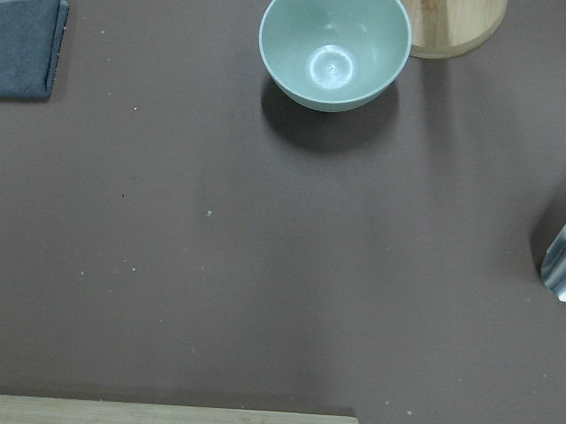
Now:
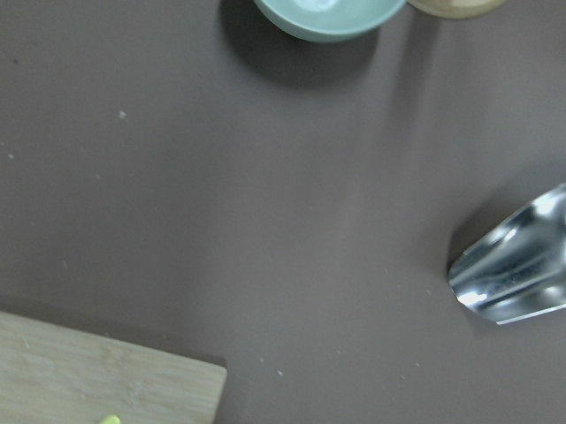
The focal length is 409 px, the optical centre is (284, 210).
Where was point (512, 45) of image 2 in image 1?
[518, 58]
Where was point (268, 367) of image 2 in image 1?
[394, 408]
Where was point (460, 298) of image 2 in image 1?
[561, 297]
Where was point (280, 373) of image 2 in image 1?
[409, 412]
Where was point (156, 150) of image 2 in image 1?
[242, 235]
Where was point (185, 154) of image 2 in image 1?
[266, 231]
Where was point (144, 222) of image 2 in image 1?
[247, 297]
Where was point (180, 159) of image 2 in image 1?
[263, 236]
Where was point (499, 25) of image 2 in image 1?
[499, 47]
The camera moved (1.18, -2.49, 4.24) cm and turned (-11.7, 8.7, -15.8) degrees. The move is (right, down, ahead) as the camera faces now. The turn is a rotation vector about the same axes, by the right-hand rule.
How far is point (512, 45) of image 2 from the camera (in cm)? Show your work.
In image 1: (518, 58)
Lens distortion: small
Without the rotation = (518, 58) rotated by (11.7, -8.7, 15.8) degrees = (500, 37)
Disparity in x = 500 - 512 = -12 px
Pixels from centre = 500 - 284 = 216 px
Depth = (focal length * move right - pixels from centre * move ahead) / disparity = (409 * 1.18 - 216 * 4.24) / (-12) = (482.62 - 915.84) / (-12) = -433.22 / (-12) = 36.1 cm
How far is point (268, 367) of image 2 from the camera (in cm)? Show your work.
In image 1: (394, 408)
Lens distortion: small
Without the rotation = (394, 408) rotated by (11.7, -8.7, 15.8) degrees = (283, 323)
Disparity in y = 323 - 367 = -44 px
Pixels from centre = 323 - 210 = 113 px
Depth = (focal length * move down - pixels from centre * move ahead) / disparity = (409 * (-2.49) - 113 * 4.24) / (-44) = (-1018.41 - 479.12) / (-44) = -1497.53 / (-44) = 34.0 cm
